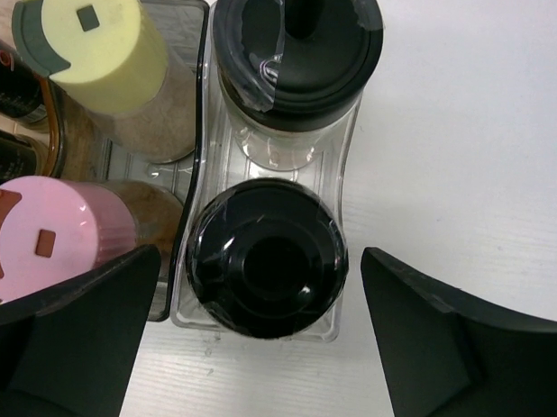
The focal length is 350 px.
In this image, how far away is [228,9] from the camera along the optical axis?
0.410ft

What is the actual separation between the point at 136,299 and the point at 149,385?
0.130 metres

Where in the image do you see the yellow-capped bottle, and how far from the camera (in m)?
(92, 41), 0.126 m

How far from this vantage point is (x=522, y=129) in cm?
23.9

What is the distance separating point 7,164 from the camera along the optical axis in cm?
19.1

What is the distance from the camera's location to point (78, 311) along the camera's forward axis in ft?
0.293

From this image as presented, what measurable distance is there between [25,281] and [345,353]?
18.3 cm

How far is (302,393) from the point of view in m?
0.225

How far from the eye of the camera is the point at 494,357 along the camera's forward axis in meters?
0.061

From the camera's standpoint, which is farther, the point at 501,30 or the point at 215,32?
the point at 501,30

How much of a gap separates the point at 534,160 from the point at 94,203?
266 millimetres

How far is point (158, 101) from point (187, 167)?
0.255ft

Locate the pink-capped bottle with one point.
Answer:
(47, 235)

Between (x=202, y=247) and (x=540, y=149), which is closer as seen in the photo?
(x=202, y=247)

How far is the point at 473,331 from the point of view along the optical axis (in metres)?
0.068

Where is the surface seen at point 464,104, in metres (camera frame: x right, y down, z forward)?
(0.126, -0.071, 0.240)

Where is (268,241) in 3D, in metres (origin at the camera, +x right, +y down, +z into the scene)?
(-0.003, 0.011, 0.115)

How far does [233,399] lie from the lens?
0.224m

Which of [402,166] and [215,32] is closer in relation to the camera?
[215,32]
